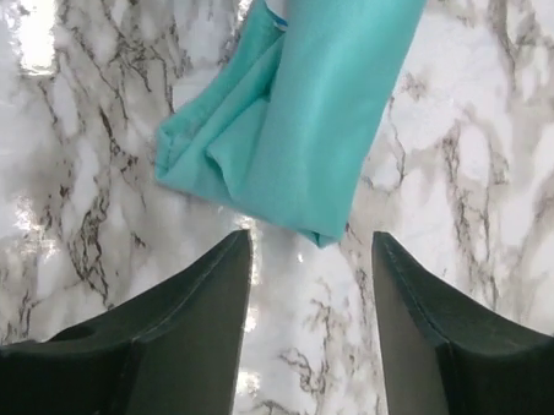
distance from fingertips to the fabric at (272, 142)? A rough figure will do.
Around 5 cm to the fabric at (272, 142).
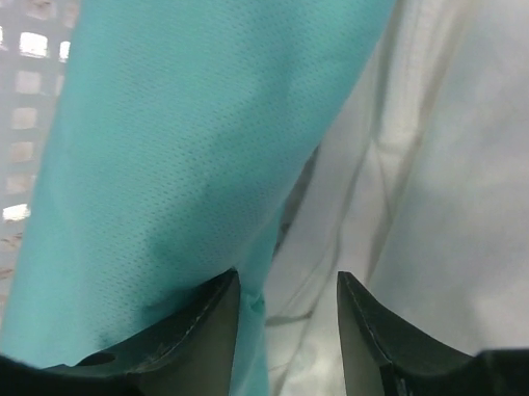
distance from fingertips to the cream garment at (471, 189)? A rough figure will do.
Around 8 cm to the cream garment at (471, 189).
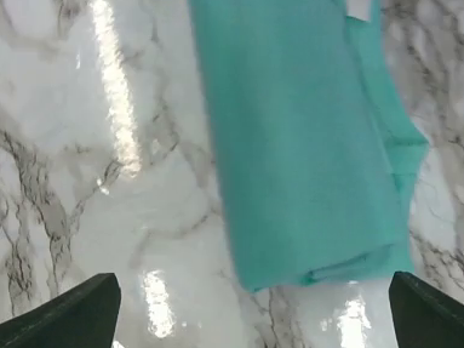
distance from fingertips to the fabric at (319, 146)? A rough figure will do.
Around 8 cm to the fabric at (319, 146).
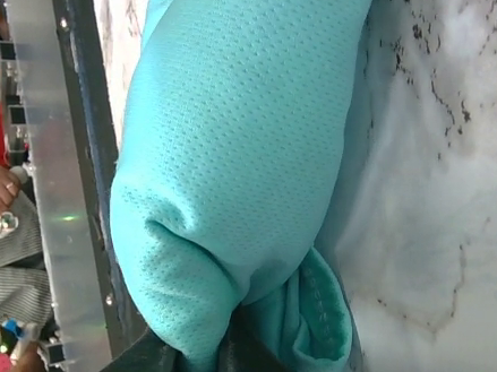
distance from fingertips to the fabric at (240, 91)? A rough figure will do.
Around 8 cm to the fabric at (240, 91).
